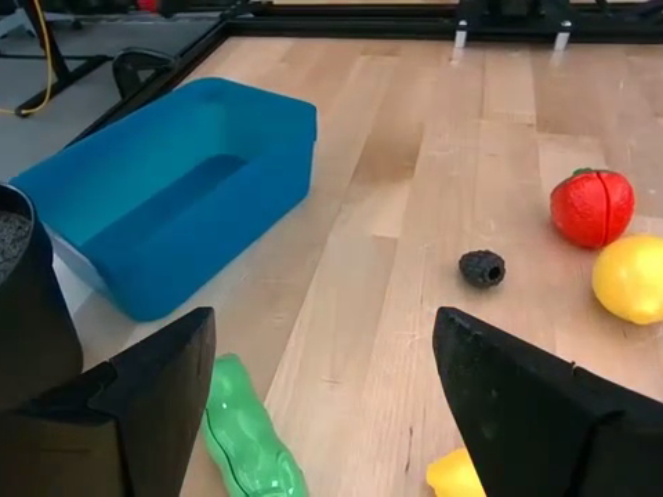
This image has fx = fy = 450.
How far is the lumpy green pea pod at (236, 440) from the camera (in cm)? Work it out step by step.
Real size ≈ 2.9 cm
Endpoints: (211, 454), (270, 422)
Size in the image = √((270 − 211)² + (454 − 422)²) = 67 px
Depth = focal length × real size / size in the image = 450 × 2.9 / 67 = 19.5 cm
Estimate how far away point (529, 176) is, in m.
0.34
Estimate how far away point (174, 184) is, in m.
0.38
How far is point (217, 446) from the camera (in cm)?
19.2
